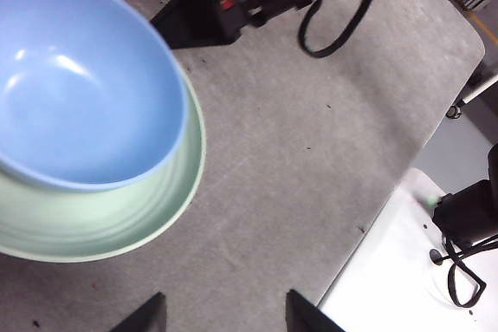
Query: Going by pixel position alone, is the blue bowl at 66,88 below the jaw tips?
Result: No.
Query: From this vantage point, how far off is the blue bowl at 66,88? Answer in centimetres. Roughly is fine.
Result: About 28 cm.
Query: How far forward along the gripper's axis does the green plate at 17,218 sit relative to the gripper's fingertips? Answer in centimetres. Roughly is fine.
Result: The green plate at 17,218 is 12 cm ahead.
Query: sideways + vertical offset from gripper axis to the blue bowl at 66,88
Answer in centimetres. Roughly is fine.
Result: 12 cm to the left and 5 cm up to line up with the blue bowl at 66,88.
